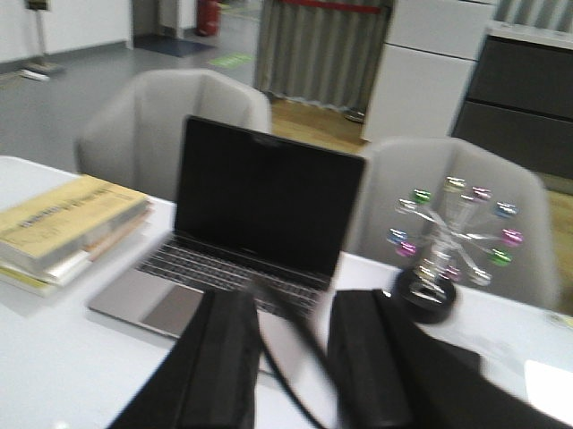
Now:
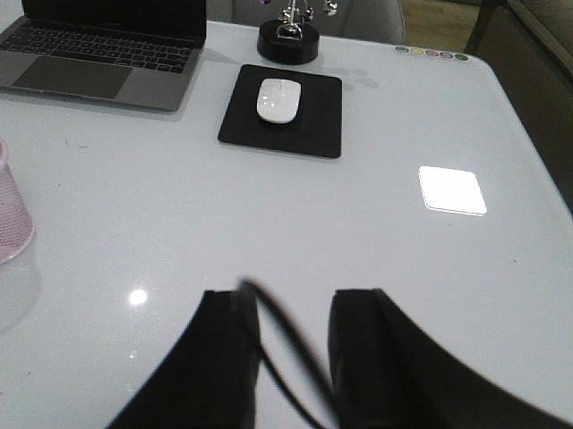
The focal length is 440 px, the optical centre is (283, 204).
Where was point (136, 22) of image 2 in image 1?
[270, 254]
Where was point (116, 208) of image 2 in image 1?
out of view
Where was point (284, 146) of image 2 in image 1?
out of view
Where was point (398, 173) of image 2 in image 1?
out of view
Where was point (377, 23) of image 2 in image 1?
[522, 278]
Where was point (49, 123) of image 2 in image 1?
hidden
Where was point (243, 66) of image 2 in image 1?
hidden
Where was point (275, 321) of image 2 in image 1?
out of view
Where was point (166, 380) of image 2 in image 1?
on the gripper
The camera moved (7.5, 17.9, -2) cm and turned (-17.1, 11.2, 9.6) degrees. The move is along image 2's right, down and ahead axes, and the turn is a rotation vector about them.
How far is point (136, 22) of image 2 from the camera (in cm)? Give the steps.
In image 1: (270, 254)
Lens distortion: small
Without the rotation = (270, 254) rotated by (17.1, -11.2, -9.6) degrees = (179, 130)
Parallax in y = 130 - 22 = 108 px
Pixels from centre = 130 - 204 = -74 px
Depth = (focal length * move down - pixels from centre * move ahead) / parallax = (440 * 17.9 - (-74) * (-2)) / 108 = (7876 - 148) / 108 = 7728 / 108 = 71.6 cm
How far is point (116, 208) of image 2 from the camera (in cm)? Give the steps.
In image 1: out of view, so can't triangulate
Depth by eye: about 47.5 cm
